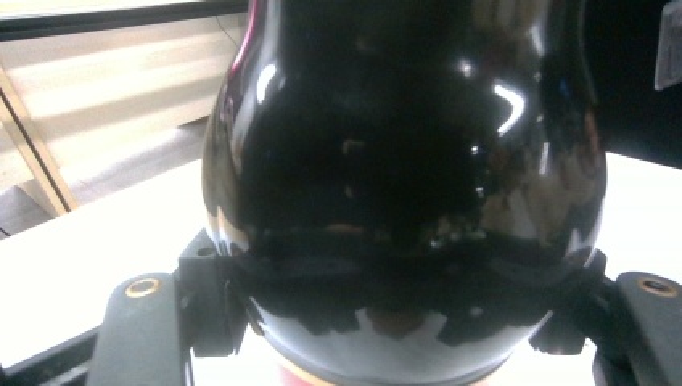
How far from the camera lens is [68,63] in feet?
3.537

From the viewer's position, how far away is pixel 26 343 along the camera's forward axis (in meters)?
0.196

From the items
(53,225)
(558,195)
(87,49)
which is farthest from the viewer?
(87,49)

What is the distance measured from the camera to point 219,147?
65 mm

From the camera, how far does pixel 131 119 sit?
1.301 metres

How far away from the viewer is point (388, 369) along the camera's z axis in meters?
0.070

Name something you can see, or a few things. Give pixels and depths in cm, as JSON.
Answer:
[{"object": "glossy bottle", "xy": [402, 161], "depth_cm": 5.1}]

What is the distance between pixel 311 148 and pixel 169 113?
5.140 feet

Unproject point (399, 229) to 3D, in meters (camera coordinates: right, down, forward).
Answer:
(0.009, 0.005, 0.053)

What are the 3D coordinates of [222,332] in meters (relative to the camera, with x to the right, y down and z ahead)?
(-0.027, 0.032, 0.079)

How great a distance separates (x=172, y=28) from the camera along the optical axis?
129.5cm

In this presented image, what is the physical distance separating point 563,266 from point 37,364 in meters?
0.096

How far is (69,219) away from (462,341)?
1.217 ft

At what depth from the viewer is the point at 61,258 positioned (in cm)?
27.6

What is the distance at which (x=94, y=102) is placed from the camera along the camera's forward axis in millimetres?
1176

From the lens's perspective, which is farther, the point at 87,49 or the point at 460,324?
the point at 87,49

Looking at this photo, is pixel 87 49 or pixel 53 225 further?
pixel 87 49

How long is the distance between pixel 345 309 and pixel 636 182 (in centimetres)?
40.1
